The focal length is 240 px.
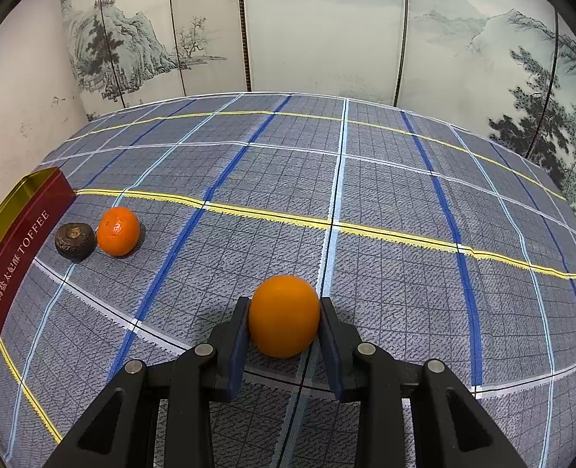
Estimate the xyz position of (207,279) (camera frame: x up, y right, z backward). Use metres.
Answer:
(-0.028, -0.050, -0.140)

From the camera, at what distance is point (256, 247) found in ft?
0.51

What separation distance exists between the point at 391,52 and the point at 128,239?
0.78 metres

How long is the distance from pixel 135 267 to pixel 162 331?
0.06m

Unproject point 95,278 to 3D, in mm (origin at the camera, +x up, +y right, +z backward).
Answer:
(-33, -149, -137)

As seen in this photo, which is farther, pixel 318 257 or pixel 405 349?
pixel 318 257

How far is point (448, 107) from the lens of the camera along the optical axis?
21.27 inches

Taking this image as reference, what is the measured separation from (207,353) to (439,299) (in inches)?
5.35

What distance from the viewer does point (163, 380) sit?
6.1 cm

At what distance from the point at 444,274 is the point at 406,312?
0.150 ft

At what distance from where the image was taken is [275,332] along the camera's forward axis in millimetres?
94

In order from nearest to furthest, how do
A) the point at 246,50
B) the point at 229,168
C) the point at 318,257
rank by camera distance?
the point at 318,257 < the point at 229,168 < the point at 246,50

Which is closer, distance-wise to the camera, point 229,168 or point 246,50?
point 229,168

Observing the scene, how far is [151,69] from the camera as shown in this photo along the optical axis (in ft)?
2.83

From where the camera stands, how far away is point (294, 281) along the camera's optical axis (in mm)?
104

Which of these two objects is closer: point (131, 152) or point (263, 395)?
point (263, 395)

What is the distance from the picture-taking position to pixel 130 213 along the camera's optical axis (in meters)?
0.15

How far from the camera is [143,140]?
0.983 ft

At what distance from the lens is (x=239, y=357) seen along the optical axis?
7.9 cm

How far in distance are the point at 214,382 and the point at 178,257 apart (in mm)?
107

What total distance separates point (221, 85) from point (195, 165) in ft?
2.54

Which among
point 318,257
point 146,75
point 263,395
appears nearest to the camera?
point 263,395

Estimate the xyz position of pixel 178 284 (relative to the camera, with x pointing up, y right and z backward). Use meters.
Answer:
(-0.031, -0.069, -0.137)
